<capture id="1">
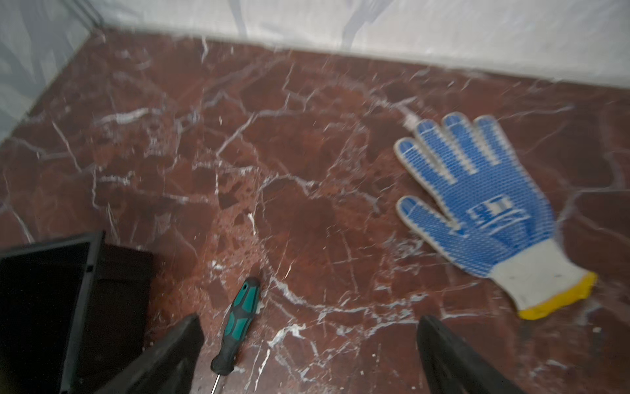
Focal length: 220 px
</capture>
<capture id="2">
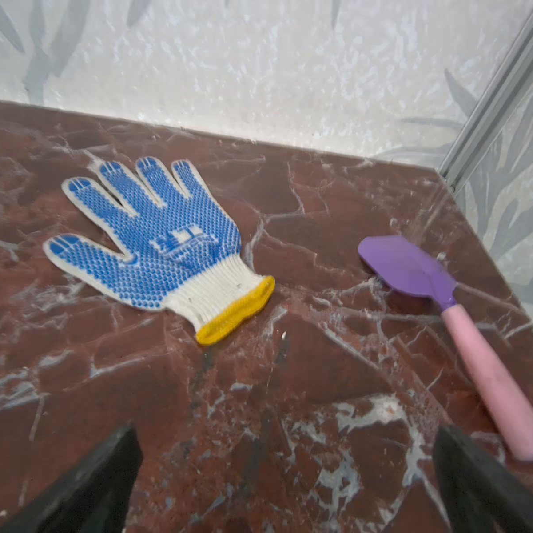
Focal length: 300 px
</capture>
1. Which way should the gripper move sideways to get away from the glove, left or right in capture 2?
right
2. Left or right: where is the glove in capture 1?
right
